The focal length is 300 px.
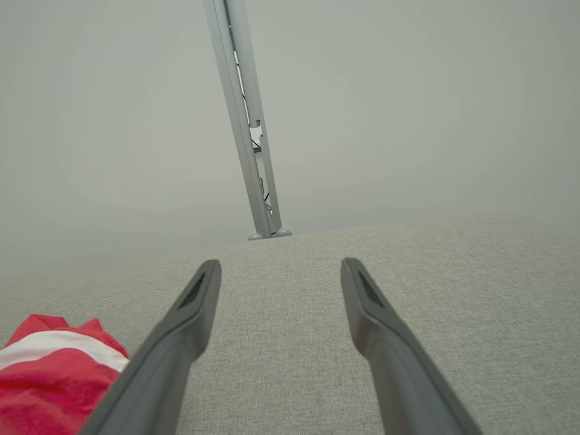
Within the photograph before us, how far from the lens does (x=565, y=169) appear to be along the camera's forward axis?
0.692 metres

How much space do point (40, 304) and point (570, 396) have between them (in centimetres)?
51.9

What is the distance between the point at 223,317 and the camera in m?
0.280

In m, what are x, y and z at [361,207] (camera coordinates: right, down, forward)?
(0.172, -0.024, 0.733)

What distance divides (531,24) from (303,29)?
0.433m

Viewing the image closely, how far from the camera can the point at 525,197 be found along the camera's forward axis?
0.719 meters

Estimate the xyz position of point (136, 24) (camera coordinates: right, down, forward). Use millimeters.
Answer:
(-296, -371, 576)

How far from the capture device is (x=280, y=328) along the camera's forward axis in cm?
25.7

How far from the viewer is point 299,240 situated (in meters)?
0.429

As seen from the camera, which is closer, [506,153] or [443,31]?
[443,31]

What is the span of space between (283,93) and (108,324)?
532 millimetres

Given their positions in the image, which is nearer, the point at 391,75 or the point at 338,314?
the point at 338,314

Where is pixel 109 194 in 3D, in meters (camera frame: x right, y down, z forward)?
(-0.436, -0.056, 0.703)

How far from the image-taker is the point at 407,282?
29.8cm

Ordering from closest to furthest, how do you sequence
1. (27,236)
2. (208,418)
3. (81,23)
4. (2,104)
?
(208,418) → (81,23) → (2,104) → (27,236)

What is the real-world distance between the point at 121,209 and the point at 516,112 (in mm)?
915

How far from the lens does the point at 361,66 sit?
61.6cm

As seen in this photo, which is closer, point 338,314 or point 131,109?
point 338,314

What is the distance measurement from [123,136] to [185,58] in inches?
8.55

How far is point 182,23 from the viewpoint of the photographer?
57.9 centimetres

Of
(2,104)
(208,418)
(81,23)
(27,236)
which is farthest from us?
(27,236)

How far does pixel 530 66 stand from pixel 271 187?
0.577m

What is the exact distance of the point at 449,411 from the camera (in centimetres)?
5.6
